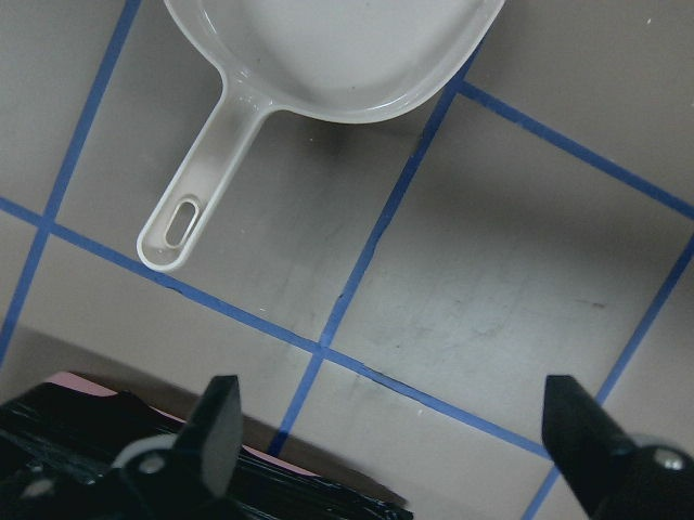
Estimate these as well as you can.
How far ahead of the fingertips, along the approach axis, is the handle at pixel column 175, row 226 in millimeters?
197

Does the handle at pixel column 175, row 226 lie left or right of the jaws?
left

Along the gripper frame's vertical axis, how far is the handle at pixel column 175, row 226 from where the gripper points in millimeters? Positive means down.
-20

